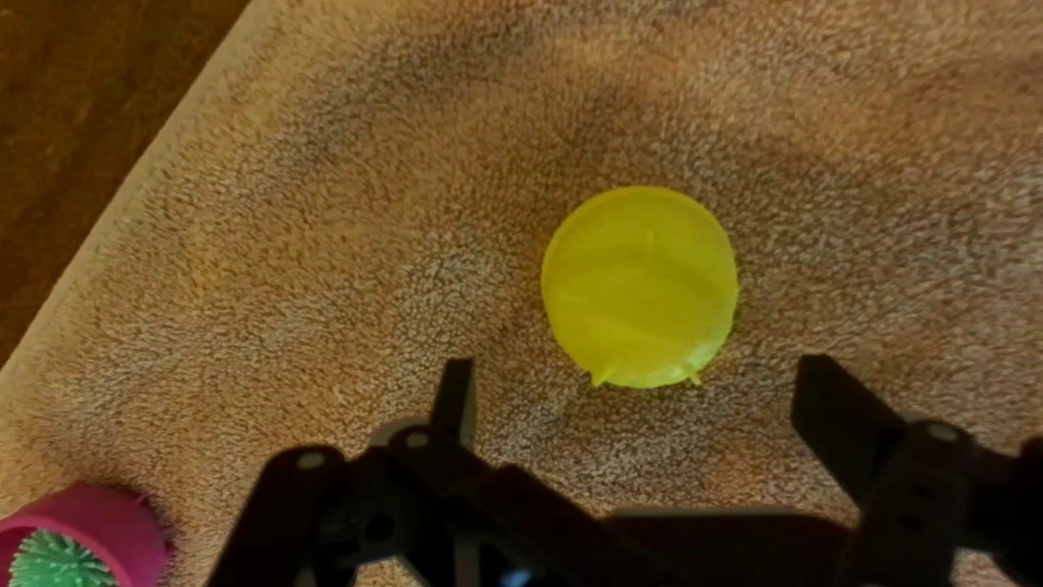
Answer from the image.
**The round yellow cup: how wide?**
It's about 5.9 centimetres across.

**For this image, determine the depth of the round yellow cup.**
Estimated at 17.1 centimetres.

